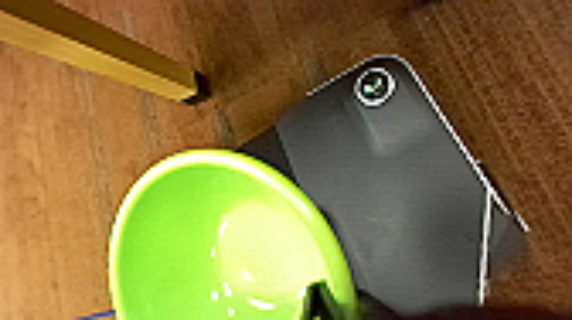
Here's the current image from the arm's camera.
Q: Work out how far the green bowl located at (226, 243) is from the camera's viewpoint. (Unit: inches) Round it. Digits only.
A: 7
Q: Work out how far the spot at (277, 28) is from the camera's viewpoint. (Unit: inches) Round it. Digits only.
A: 35
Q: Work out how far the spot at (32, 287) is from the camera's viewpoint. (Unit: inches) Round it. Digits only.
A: 52
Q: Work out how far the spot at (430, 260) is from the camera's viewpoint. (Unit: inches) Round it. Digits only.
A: 16
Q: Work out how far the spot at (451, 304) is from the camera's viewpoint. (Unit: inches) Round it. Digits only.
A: 15
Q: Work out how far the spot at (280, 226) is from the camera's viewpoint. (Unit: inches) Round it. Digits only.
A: 6
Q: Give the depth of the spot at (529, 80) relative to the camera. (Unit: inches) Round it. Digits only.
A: 24
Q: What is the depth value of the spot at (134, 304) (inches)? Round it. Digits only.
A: 6
